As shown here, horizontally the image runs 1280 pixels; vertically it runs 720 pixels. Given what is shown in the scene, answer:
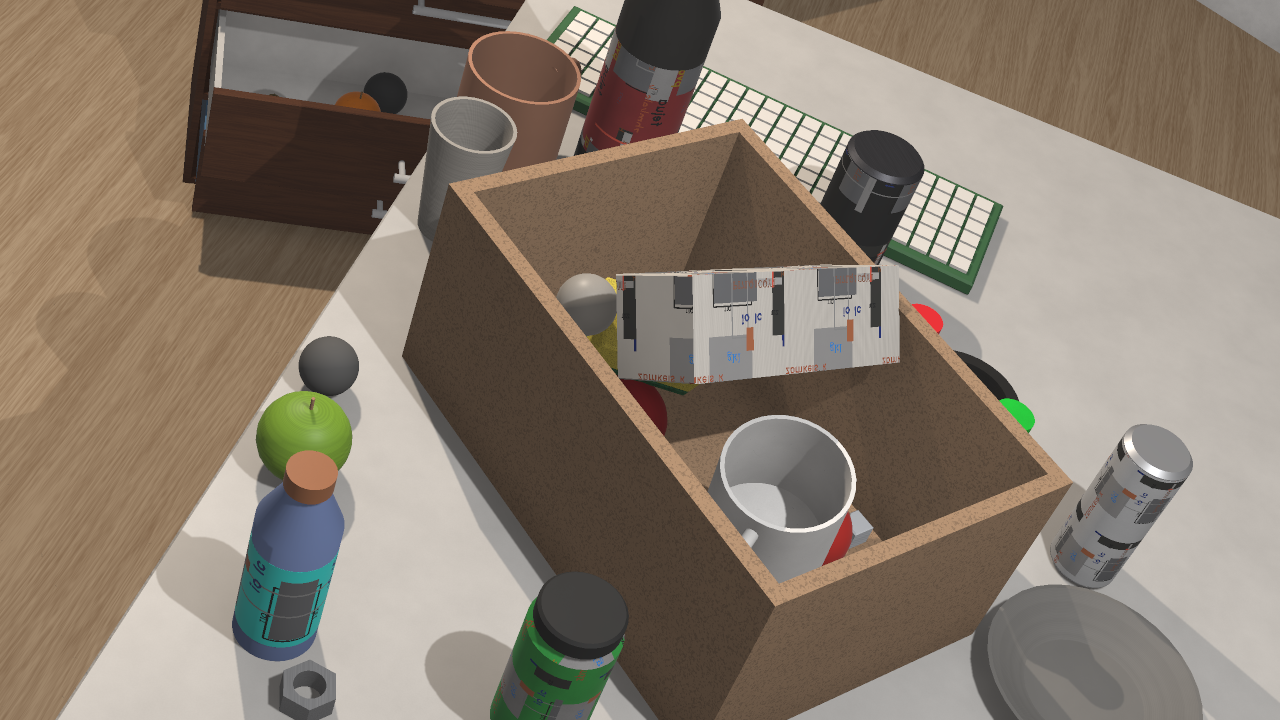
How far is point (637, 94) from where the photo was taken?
4.911 feet

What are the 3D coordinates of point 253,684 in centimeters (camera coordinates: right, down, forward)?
(-23.8, 20.0, 116.6)

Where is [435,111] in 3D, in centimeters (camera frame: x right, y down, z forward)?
(-15.5, -18.8, 143.5)

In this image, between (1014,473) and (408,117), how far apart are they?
1191 millimetres

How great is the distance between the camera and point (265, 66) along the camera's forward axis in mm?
2458

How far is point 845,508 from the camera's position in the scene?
1.219m

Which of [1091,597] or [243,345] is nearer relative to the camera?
[1091,597]

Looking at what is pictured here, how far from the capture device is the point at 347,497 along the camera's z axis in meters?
1.289

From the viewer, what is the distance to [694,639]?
1175 millimetres

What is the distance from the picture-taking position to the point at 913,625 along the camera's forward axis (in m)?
1.270

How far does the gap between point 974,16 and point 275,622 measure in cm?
247.2

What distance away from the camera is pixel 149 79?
2.626 metres

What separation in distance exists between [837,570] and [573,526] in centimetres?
20.6

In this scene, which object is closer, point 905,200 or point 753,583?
point 753,583

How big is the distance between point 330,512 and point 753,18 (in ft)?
2.927

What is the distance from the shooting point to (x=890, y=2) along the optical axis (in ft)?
10.867

